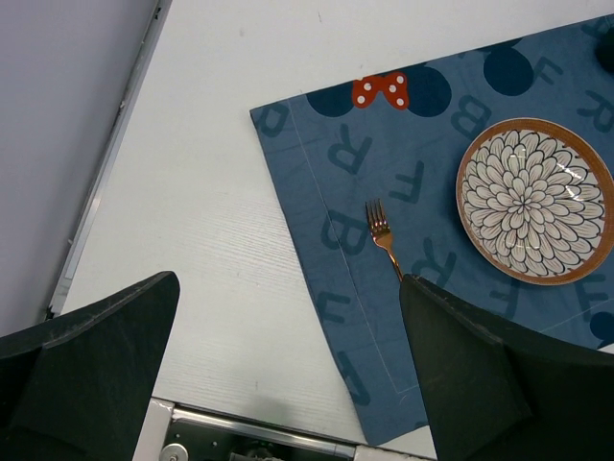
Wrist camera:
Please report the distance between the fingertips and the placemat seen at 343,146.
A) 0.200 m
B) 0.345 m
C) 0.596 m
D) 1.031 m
B) 0.345 m
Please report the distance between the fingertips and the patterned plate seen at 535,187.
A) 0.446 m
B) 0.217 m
A) 0.446 m
